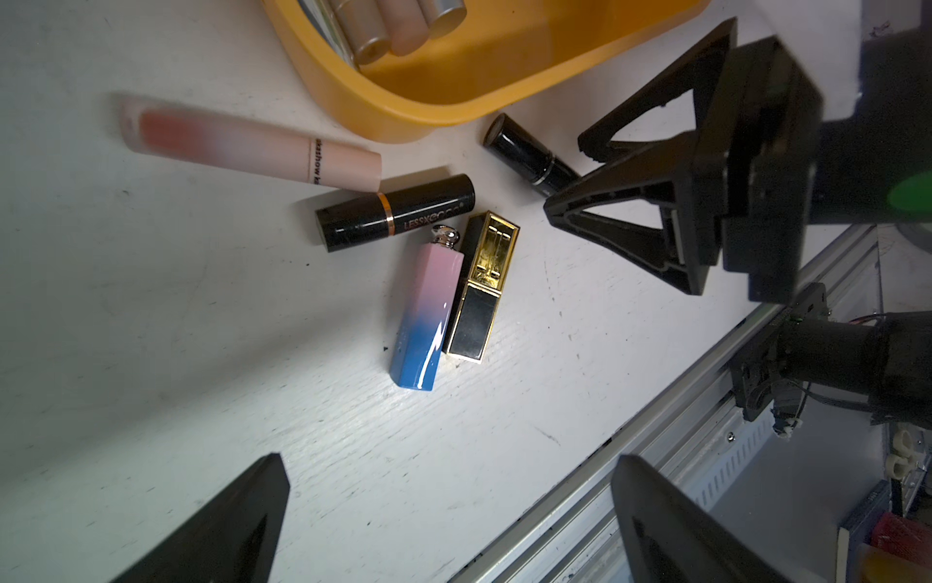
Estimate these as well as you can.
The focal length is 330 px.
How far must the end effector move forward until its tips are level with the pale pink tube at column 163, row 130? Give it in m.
0.070 m

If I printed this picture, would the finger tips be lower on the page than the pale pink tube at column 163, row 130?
yes

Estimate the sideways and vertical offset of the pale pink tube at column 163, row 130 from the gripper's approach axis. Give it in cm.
11.0 cm to the left / 8.2 cm up

